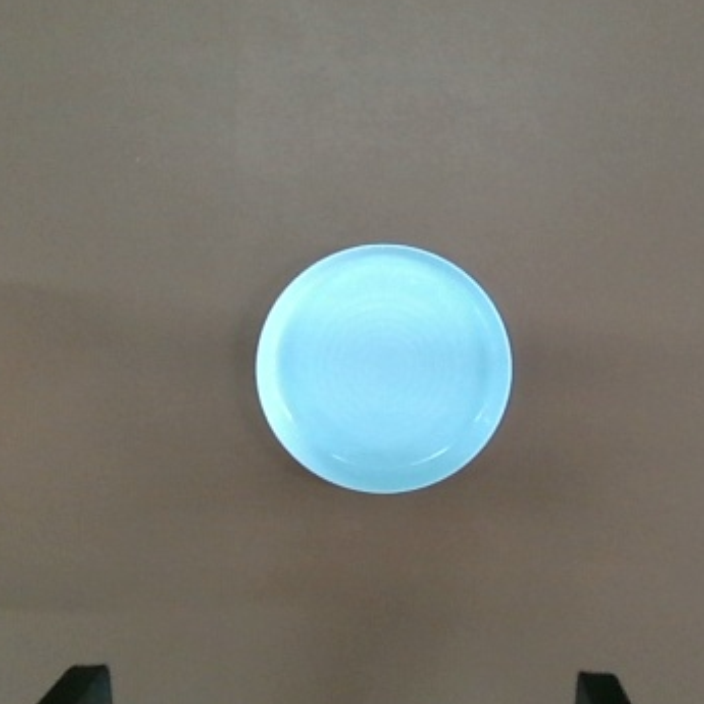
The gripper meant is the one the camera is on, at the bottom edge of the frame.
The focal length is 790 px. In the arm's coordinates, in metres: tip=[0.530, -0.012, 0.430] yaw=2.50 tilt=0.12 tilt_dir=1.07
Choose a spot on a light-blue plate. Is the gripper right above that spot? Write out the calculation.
Light-blue plate: at (382, 347)
Spot straight below the gripper: (372, 350)
Offset right in the picture ≈ 0.007 m
Offset up in the picture ≈ 0.003 m
Picture right, in the arm's axes = (cos(yaw), sin(yaw)) = (cos(2.50), sin(2.50)) = (-0.801, 0.598)
Picture up, in the arm's axes = (-sin(yaw), cos(yaw)) = (-0.598, -0.801)
Move = offset right × picture right + offset up × picture up = 0.007 × (-0.801, 0.598) + 0.003 × (-0.598, -0.801) = (-0.007, 0.002) m
Target = tip + move = (0.530, -0.012) + (-0.007, 0.002) = (0.523, -0.010) m
Length of the move = √((-0.007)² + 0.002²) = 0.007 m
Lined up (within 0.02 m)? 0.007 < 0.02, so yes
